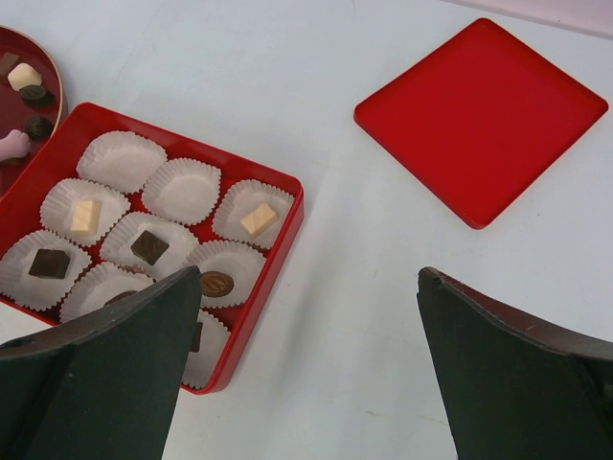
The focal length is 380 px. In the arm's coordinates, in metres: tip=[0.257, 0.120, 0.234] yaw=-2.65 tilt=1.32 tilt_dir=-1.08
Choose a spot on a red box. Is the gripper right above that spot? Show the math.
Red box: at (90, 120)
Where the gripper would land: (312, 347)
Gap right in the image: about -0.228 m
Gap up in the image: about 0.218 m
Image right, in the arm's axes = (cos(yaw), sin(yaw)) = (cos(-2.65), sin(-2.65)) = (-0.882, -0.472)
Image up, in the arm's axes = (-sin(yaw), cos(yaw)) = (0.472, -0.882)
Move = gap right * image right + gap up * image up = -0.228 * (-0.882, -0.472) + 0.218 * (0.472, -0.882) = (0.304, -0.085) m
New position = tip + move = (0.257, 0.120) + (0.304, -0.085) = (0.561, 0.035) m
Length of the move = sqrt(0.304^2 + (-0.085)^2) = 0.316 m
Lined up (within 0.02 m)? 0.316 >= 0.02, so no
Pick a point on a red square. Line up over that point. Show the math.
Red square: at (480, 117)
Where the gripper would land: (312, 347)
Gap right in the image: about 0.199 m
Gap up in the image: about 0.257 m
Image right, in the arm's axes = (cos(yaw), sin(yaw)) = (cos(-2.65), sin(-2.65)) = (-0.882, -0.472)
Image up, in the arm's axes = (-sin(yaw), cos(yaw)) = (0.472, -0.882)
Move = gap right * image right + gap up * image up = 0.199 * (-0.882, -0.472) + 0.257 * (0.472, -0.882) = (-0.054, -0.321) m
New position = tip + move = (0.257, 0.120) + (-0.054, -0.321) = (0.203, -0.201) m
Length of the move = sqrt((-0.054)^2 + (-0.321)^2) = 0.326 m
Lined up before moving (within 0.02 m)? 0.326 >= 0.02, so no
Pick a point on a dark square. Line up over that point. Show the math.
Dark square: at (52, 263)
Where the gripper would land: (312, 347)
Gap right in the image: about -0.247 m
Gap up in the image: about 0.073 m
Image right, in the arm's axes = (cos(yaw), sin(yaw)) = (cos(-2.65), sin(-2.65)) = (-0.882, -0.472)
Image up, in the arm's axes = (-sin(yaw), cos(yaw)) = (0.472, -0.882)
Move = gap right * image right + gap up * image up = -0.247 * (-0.882, -0.472) + 0.073 * (0.472, -0.882) = (0.252, 0.052) m
New position = tip + move = (0.257, 0.120) + (0.252, 0.052) = (0.509, 0.172) m
Length of the move = sqrt(0.252^2 + 0.052^2) = 0.257 m
Lined up before moving (within 0.02 m)? 0.257 >= 0.02, so no
